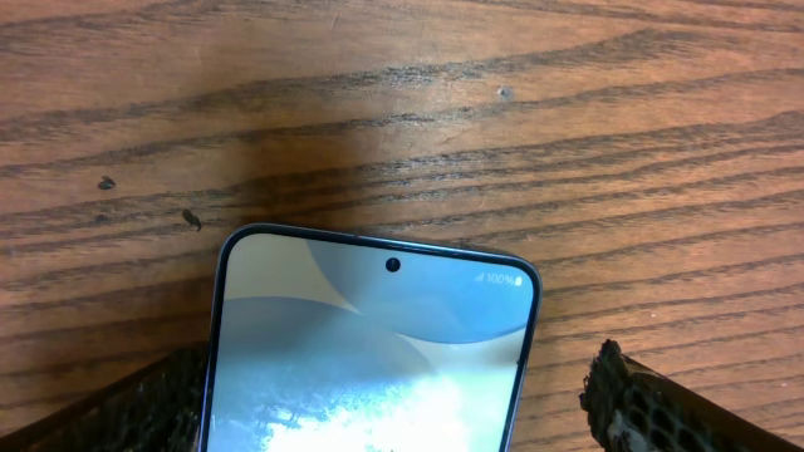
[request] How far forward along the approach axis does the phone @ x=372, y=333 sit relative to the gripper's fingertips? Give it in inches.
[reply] 0.3
